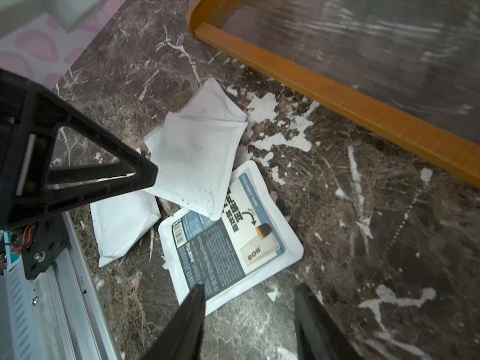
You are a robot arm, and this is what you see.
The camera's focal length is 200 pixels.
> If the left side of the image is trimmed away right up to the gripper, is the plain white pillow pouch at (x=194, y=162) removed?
yes
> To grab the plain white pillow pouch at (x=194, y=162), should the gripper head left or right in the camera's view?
left
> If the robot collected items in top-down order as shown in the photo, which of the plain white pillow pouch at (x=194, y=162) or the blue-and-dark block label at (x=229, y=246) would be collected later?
the blue-and-dark block label
